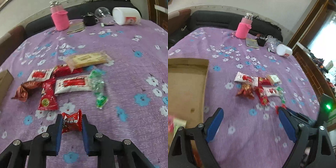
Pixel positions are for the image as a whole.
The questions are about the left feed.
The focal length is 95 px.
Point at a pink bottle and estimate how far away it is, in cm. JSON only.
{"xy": [59, 17], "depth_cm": 35.9}
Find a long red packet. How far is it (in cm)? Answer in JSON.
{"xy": [48, 98], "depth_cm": 15.8}
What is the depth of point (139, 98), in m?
0.116
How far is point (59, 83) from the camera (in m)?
0.173
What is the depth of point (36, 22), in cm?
115.2
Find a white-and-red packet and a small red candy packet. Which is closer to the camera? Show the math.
White-and-red packet: pixel (73, 85), depth ≈ 16.2 cm
Small red candy packet: pixel (72, 122), depth ≈ 11.1 cm
Comparison: 11.1 < 16.2
Closer to the camera: small red candy packet
